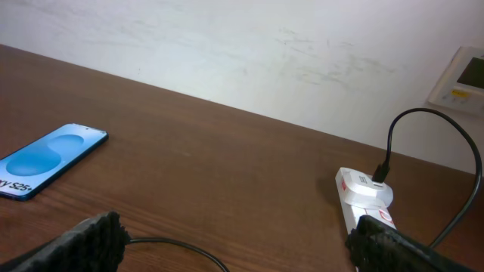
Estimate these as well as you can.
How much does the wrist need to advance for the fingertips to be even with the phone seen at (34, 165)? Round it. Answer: 19cm
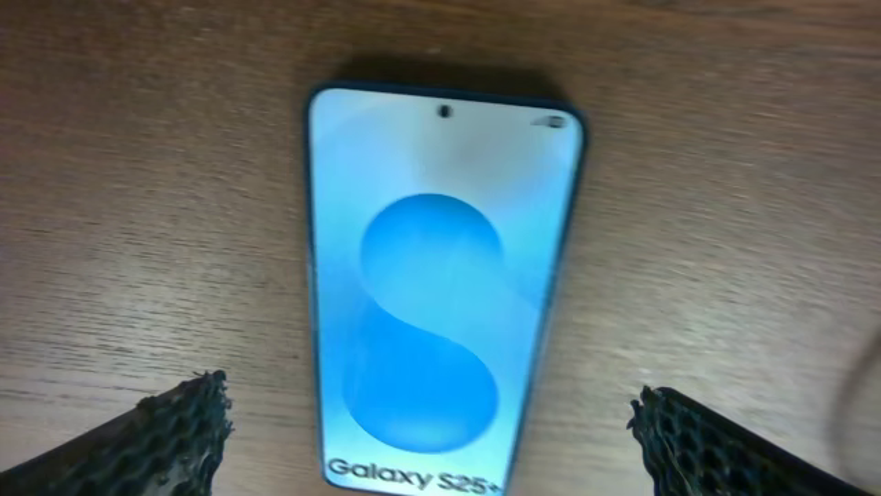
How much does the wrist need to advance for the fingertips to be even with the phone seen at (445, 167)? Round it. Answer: 5cm
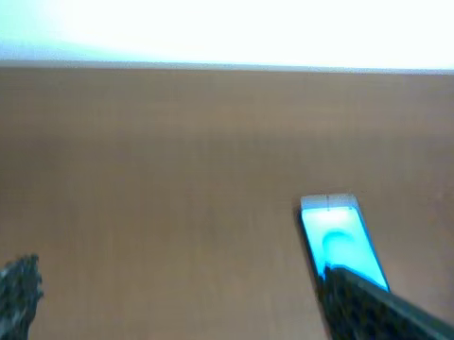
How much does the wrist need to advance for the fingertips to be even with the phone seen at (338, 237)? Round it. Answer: 21cm
